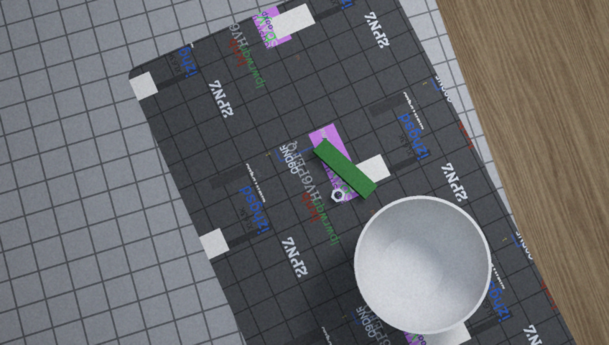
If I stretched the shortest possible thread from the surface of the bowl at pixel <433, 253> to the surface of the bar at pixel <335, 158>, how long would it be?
0.042 m
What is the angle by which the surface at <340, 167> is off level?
0°
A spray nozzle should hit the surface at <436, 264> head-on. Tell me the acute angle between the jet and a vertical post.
0°
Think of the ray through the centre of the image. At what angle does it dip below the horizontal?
80°
